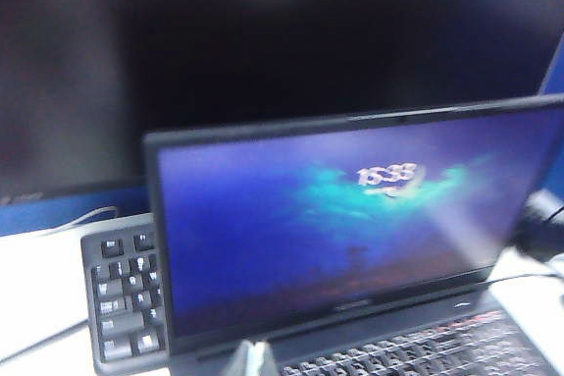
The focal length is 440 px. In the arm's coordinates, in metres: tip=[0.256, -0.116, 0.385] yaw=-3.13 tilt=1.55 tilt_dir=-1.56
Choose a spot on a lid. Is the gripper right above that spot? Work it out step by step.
Lid: at (359, 217)
Going straight down, the gripper lands: below the picture
Error right in the picture: about 0.066 m
Error up in the picture: about 0.245 m
Picture right, in the arm's axes = (cos(yaw), sin(yaw)) = (cos(-3.13), sin(-3.13)) = (-1.000, -0.012)
Picture up, in the arm's axes = (-sin(yaw), cos(yaw)) = (0.012, -1.000)
Move = error right * picture right + error up * picture up = 0.066 * (-1.000, -0.012) + 0.245 * (0.012, -1.000) = (-0.063, -0.246) m
Goal = tip + move = (0.256, -0.116) + (-0.063, -0.246) = (0.193, -0.362) m
Length of the move = sqrt((-0.063)^2 + (-0.246)^2) = 0.254 m
Lined up (within 0.02 m)? 0.254 >= 0.02, so no
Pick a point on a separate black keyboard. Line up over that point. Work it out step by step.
Separate black keyboard: at (124, 295)
Going straight down, the gripper lands: below the picture
Error right in the picture: about -0.152 m
Error up in the picture: about 0.252 m
Picture right, in the arm's axes = (cos(yaw), sin(yaw)) = (cos(-3.13), sin(-3.13)) = (-1.000, -0.012)
Picture up, in the arm's axes = (-sin(yaw), cos(yaw)) = (0.012, -1.000)
Move = error right * picture right + error up * picture up = -0.152 * (-1.000, -0.012) + 0.252 * (0.012, -1.000) = (0.155, -0.250) m
Goal = tip + move = (0.256, -0.116) + (0.155, -0.250) = (0.411, -0.366) m
Length of the move = sqrt(0.155^2 + (-0.250)^2) = 0.294 m
Lined up already (within 0.02 m)? 0.294 >= 0.02, so no
